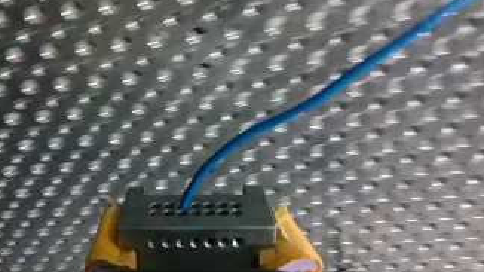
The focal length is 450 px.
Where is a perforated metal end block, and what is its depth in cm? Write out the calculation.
Position in the image: (210, 237)
Opposite edges: (119, 229), (273, 227)
Span in the image = sqrt((273 - 119)^2 + (229 - 227)^2) = 154 px
True span: about 4.0 cm
Depth = focal length * true span / span in the image = 450 * 4.0 / 154 = 11.7 cm
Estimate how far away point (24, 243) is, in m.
0.346
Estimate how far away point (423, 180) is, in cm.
27.1
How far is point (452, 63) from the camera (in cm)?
22.3
